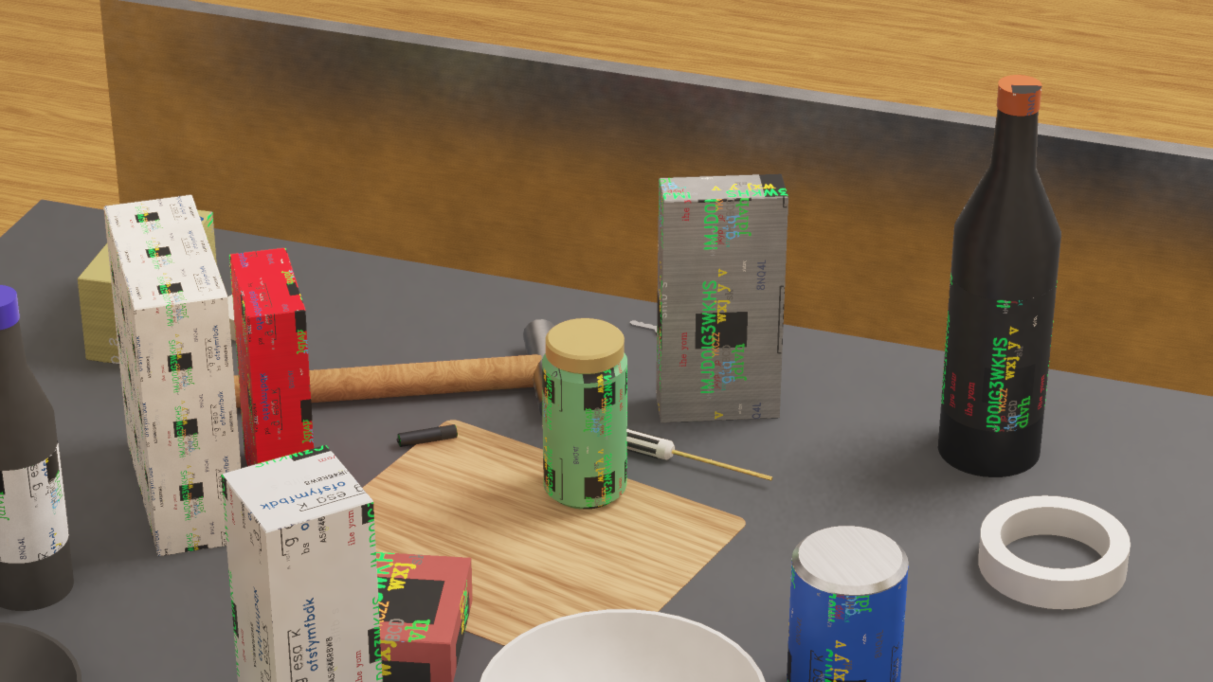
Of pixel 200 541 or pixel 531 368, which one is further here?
pixel 531 368

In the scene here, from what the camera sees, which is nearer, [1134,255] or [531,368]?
[531,368]

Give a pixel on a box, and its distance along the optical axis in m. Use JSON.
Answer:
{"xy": [271, 356], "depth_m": 1.943}

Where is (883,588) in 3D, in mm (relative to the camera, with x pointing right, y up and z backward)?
(174, -156, -1761)

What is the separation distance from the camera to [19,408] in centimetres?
184.6

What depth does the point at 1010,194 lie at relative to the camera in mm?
1961

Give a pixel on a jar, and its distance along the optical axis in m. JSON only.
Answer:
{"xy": [585, 413], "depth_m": 1.974}

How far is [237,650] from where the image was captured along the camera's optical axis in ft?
5.856

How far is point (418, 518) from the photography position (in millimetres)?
2013

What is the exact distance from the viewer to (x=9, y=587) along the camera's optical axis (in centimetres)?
190.8

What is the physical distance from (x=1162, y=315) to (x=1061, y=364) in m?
0.100

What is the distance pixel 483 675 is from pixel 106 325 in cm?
56.0

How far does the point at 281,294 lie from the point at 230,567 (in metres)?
0.264

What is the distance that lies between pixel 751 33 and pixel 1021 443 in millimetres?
2385

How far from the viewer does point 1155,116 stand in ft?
13.531

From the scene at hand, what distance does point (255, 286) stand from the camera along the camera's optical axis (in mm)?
1959

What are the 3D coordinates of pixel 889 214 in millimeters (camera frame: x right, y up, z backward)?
(237, 106, -2350)

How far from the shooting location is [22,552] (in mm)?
1893

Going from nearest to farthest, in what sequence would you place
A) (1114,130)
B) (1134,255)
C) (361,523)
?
(361,523) < (1134,255) < (1114,130)
